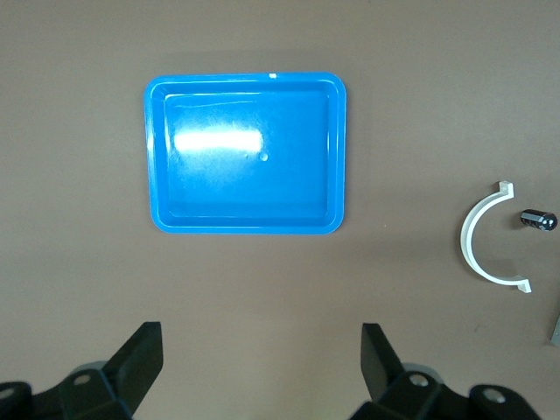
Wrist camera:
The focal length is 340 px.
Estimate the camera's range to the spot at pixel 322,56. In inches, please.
approximately 22.1 inches
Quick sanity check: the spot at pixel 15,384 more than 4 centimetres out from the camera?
yes
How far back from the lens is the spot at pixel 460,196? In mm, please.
approximately 585 millimetres
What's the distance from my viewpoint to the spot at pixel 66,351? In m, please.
approximately 0.668 metres
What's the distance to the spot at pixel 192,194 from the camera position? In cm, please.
approximately 60.6 centimetres
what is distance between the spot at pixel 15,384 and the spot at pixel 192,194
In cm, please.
approximately 52.0 centimetres
